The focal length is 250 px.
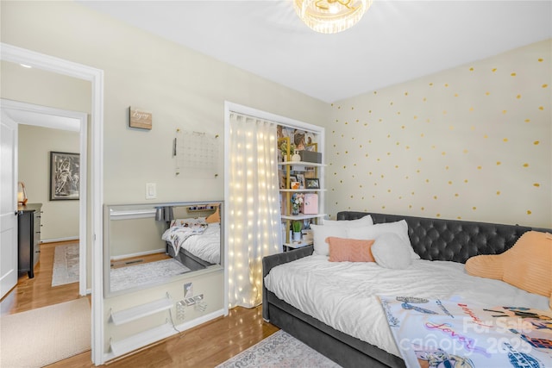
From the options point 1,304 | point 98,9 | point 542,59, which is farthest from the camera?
point 1,304

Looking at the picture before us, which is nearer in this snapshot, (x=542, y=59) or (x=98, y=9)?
(x=98, y=9)

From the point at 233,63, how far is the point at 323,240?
2126 mm

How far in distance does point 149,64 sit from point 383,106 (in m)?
2.70

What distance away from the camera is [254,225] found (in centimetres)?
293

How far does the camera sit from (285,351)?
199 cm

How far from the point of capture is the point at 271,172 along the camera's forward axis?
3111 millimetres

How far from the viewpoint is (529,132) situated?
2287 mm

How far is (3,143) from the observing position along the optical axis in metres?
2.98

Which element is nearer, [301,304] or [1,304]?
[301,304]

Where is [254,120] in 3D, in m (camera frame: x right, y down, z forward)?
(-0.25, -0.74, 2.94)

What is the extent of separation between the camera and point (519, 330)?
4.30ft

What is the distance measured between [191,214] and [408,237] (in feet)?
7.57

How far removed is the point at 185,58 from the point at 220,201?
1388 millimetres

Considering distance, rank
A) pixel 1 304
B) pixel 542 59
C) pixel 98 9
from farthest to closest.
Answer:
pixel 1 304, pixel 542 59, pixel 98 9

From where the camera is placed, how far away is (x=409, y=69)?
2.76m

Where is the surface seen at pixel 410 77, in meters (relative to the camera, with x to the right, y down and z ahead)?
(1.58, -1.25, 2.97)

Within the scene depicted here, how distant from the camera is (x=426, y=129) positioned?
2.89m

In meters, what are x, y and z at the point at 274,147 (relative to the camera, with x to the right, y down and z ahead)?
(-0.02, -0.45, 3.16)

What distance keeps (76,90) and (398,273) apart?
155 inches

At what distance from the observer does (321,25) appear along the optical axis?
162cm

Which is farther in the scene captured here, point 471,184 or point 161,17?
point 471,184

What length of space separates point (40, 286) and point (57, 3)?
329 cm
